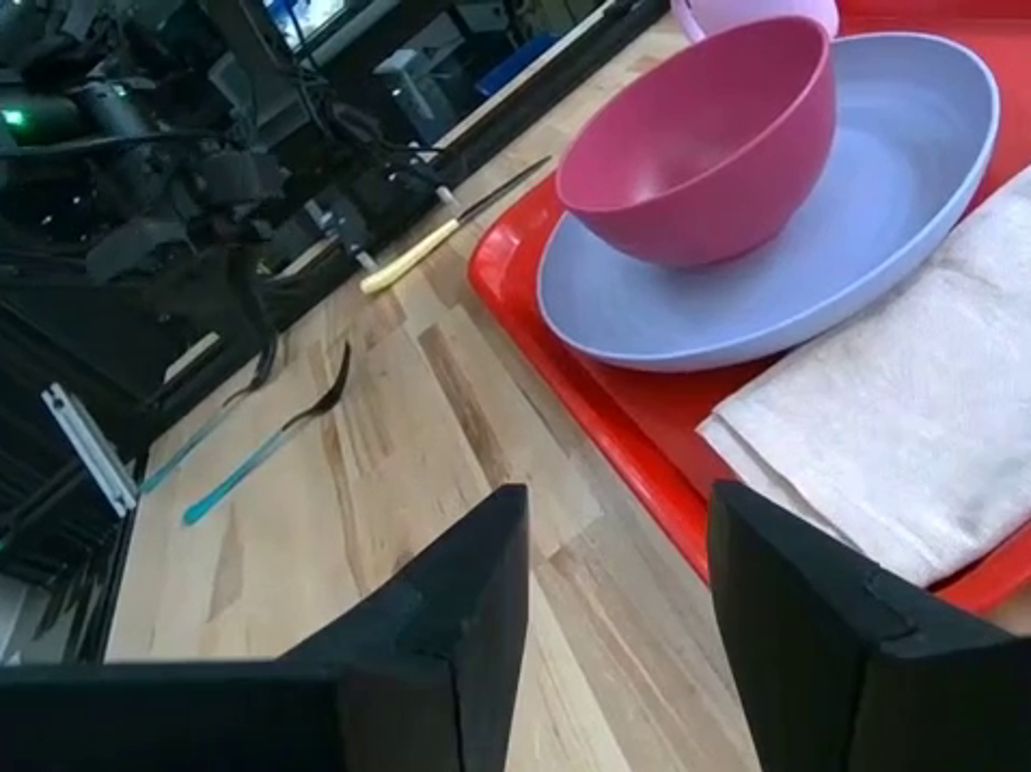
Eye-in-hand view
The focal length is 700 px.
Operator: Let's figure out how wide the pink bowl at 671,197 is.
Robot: Something like 5.0in.
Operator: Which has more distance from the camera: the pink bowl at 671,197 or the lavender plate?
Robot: My answer is the lavender plate.
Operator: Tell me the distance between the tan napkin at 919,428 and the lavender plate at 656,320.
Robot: I'd say 6.2in.
